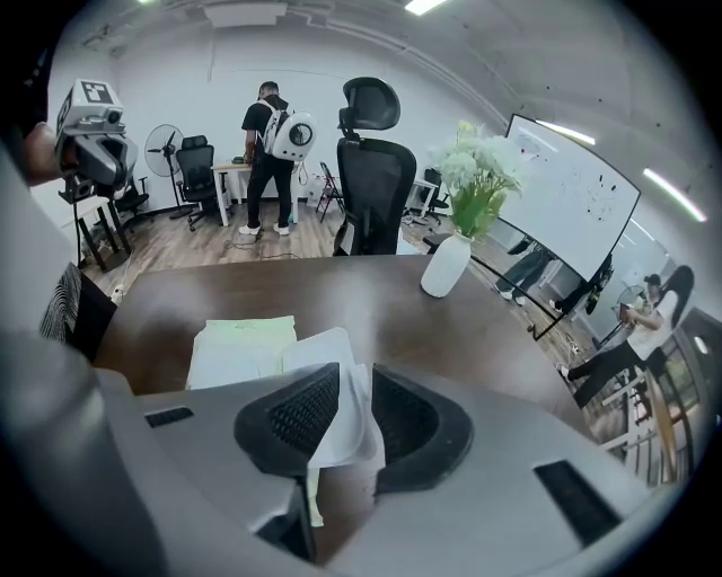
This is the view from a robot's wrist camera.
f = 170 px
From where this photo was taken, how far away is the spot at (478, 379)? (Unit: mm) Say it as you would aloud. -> One hundred ninety-nine millimetres
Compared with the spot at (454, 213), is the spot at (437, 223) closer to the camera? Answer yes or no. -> No
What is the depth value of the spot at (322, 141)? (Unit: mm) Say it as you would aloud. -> Two thousand two hundred seventeen millimetres
